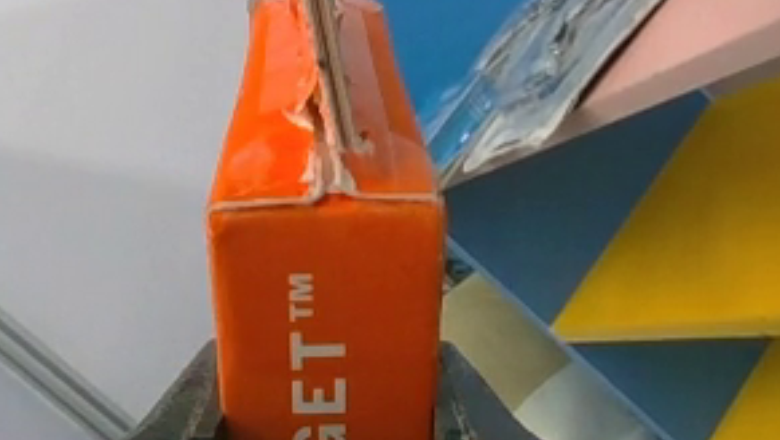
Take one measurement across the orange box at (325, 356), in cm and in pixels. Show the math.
Physical span ~ 2.3 cm
Edge pixels: (221, 356), (435, 356)
Span in the image = 435 - 221 = 214 px
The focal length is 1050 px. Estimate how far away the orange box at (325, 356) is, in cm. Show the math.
Distance from the camera = focal length * physical span / span in the image = 1050 * 2.3 / 214 = 11.3 cm
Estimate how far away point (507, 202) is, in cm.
65.4
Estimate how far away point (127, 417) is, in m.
1.108
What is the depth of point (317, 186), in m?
0.106
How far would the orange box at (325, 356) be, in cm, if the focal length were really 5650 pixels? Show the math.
Distance from the camera = focal length * physical span / span in the image = 5650 * 2.3 / 214 = 60.7 cm
